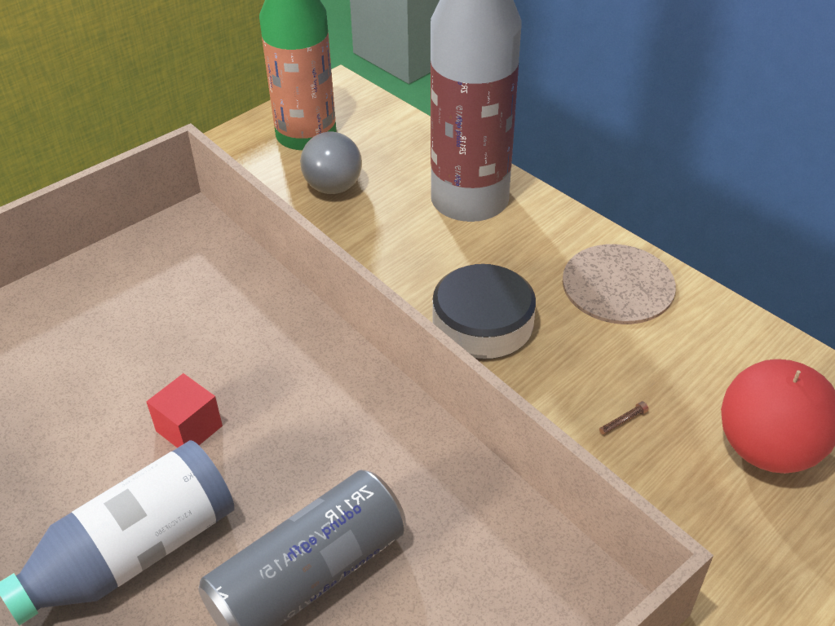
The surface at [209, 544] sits 67.7 centimeters from the camera.
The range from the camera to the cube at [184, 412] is 71.4 centimeters.
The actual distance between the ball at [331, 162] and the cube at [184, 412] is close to 30.3 centimeters.
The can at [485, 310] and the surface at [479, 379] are 11.1 centimeters apart.
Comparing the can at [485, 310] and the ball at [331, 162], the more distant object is the ball.
